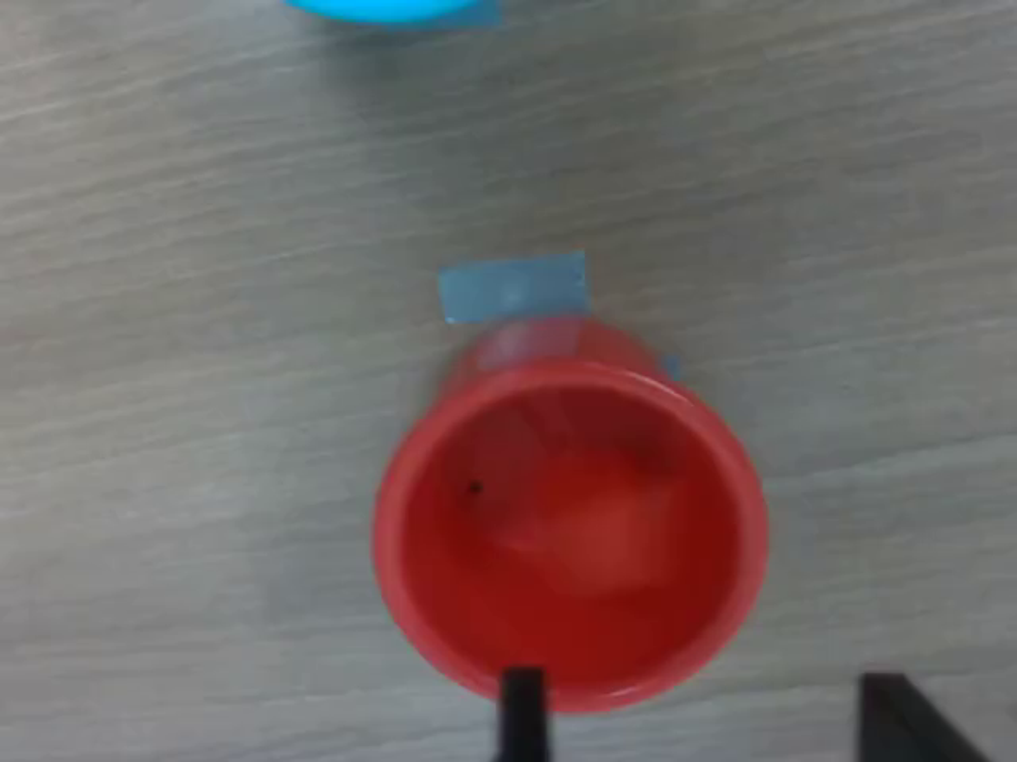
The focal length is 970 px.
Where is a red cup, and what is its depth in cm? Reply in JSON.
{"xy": [569, 515], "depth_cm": 29.1}
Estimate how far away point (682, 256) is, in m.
0.28
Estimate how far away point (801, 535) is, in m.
0.31
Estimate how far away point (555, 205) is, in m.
0.28
